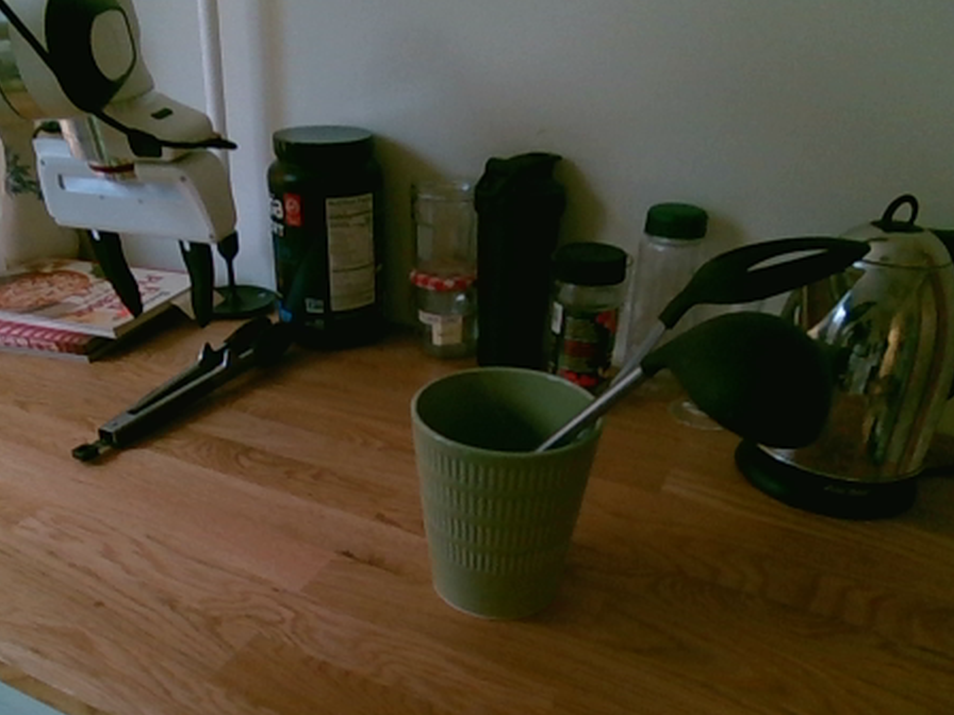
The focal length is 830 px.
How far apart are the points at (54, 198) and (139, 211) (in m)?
0.100
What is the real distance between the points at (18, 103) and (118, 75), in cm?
7.5
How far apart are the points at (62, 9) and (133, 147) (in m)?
0.134
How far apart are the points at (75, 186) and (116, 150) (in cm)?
9.8
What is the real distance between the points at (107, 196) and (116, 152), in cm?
7.1
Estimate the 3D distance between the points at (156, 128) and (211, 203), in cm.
7.2
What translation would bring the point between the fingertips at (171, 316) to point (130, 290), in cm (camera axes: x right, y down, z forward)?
-4.0, -2.5, -0.4
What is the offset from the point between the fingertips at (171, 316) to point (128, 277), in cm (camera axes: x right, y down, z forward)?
-4.0, -3.7, -1.0
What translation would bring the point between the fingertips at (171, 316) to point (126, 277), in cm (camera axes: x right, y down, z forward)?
-4.2, -3.6, -1.3
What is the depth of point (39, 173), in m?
0.783
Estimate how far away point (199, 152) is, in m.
0.725
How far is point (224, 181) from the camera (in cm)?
74.1
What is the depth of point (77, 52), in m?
0.584
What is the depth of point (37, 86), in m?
0.589
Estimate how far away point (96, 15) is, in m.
0.592
